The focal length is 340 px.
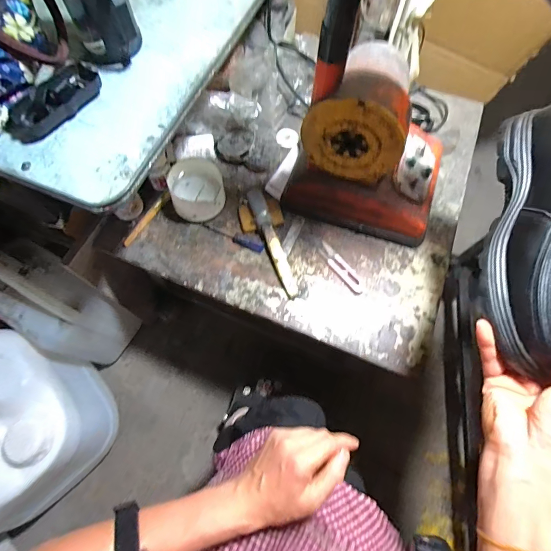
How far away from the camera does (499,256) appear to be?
0.33 m

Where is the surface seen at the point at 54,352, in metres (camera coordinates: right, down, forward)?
(-0.419, 0.144, 0.641)

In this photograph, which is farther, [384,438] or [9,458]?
[384,438]

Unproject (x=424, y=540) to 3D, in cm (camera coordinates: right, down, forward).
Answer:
(11.8, 21.0, 29.6)

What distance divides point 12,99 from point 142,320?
22.01 inches

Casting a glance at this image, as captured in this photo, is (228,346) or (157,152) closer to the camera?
(157,152)

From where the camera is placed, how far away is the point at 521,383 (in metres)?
0.32

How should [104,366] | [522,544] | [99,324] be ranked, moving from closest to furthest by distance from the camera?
[522,544] → [99,324] → [104,366]

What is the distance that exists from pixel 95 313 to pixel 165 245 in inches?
9.44

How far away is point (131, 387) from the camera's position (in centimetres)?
85.6

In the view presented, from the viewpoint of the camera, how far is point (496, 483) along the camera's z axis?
27.9 cm

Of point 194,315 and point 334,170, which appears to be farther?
point 194,315

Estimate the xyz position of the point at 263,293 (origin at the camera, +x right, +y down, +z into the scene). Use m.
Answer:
(-0.020, 0.026, 0.538)

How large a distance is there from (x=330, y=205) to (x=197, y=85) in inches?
10.64

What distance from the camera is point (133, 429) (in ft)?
2.70

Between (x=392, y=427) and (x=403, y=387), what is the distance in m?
0.10

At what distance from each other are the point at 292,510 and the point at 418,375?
0.61 meters

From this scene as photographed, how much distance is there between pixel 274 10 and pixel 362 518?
2.715 ft

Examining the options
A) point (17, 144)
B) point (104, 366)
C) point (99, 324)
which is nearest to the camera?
point (17, 144)

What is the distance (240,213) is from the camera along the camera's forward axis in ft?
1.90

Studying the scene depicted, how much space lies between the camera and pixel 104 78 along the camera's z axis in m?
0.43

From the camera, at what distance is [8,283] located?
61.4 centimetres

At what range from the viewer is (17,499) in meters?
0.56
